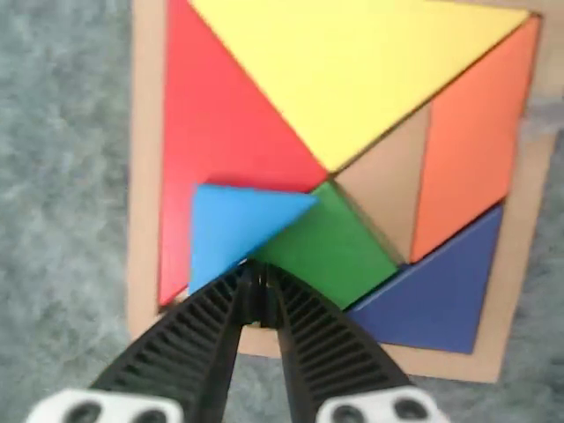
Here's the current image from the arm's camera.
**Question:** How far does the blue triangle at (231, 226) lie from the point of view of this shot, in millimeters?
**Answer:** 128

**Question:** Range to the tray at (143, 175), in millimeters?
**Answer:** 133

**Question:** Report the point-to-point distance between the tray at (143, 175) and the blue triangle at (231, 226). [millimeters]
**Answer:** 35

